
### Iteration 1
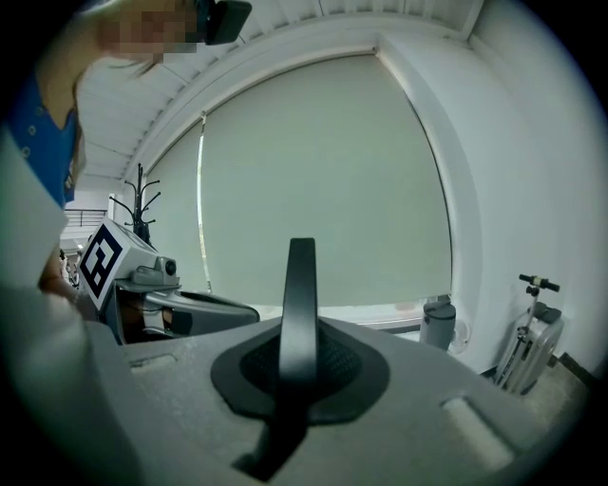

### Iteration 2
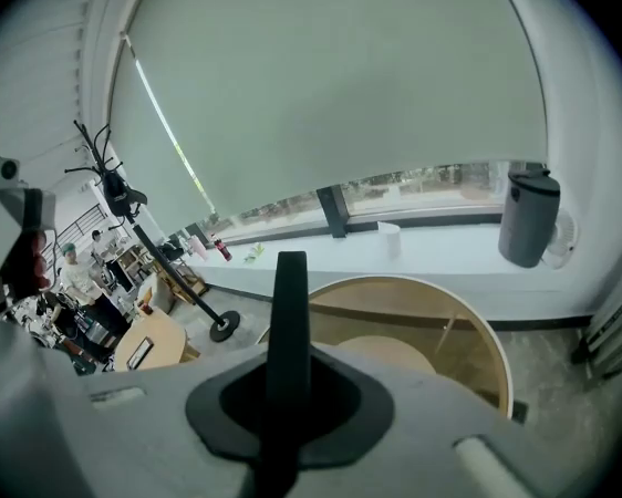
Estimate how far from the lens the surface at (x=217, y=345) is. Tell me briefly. Close to 109.2 cm.
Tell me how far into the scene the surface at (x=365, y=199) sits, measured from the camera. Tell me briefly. Looks like 94.8 cm.
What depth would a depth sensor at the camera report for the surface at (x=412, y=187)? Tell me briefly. About 80.9 cm from the camera.
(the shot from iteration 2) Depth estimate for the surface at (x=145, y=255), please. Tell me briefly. Around 132.7 cm.
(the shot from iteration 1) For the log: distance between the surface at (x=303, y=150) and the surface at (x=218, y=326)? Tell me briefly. 98.1 cm or so.
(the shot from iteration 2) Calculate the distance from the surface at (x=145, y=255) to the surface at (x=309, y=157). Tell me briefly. Around 195.6 cm, point to point.
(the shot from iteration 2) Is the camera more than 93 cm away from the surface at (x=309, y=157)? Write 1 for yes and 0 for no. 0
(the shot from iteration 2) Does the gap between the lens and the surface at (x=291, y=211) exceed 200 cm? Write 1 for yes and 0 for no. 0
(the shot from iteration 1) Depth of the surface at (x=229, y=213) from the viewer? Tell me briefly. I'd estimate 100.5 cm.
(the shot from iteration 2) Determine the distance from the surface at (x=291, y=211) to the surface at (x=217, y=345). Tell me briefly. Estimated: 119.4 cm.
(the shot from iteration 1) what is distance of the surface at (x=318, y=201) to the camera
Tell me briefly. The camera is 82.0 cm from the surface at (x=318, y=201).
